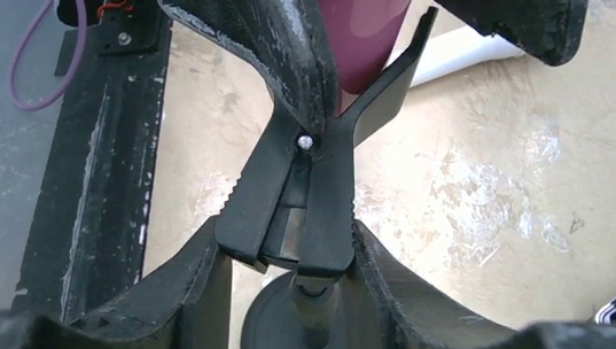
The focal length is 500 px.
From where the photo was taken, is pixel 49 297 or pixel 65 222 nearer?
pixel 49 297

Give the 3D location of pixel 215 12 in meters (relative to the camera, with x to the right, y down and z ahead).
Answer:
(-0.021, -0.037, 0.113)

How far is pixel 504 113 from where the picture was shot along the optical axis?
0.43 metres

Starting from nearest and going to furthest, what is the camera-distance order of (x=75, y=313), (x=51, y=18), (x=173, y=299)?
(x=173, y=299) → (x=75, y=313) → (x=51, y=18)

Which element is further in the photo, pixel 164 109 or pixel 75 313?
pixel 164 109

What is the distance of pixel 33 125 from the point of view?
19.71 inches

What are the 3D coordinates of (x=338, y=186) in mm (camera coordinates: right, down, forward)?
(7, 3, 119)

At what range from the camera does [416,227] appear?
0.40 metres

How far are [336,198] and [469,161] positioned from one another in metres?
0.32

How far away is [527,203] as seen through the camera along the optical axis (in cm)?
39.1

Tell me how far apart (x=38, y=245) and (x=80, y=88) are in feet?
0.56

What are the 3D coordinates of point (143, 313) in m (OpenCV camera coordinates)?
(-0.028, 0.024, 0.085)

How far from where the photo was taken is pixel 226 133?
0.47 m

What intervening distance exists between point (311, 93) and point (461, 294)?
0.33 m

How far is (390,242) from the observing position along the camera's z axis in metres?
0.39

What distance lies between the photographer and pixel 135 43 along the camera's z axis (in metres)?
0.52

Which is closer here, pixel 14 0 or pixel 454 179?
pixel 454 179

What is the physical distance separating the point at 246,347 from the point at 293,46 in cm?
31.8

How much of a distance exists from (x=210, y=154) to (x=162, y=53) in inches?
5.62

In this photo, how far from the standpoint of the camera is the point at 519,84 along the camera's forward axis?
0.44m

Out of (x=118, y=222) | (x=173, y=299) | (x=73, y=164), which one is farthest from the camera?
(x=73, y=164)

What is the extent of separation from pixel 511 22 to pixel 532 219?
331 millimetres

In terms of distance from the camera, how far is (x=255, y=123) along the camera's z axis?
18.38 inches
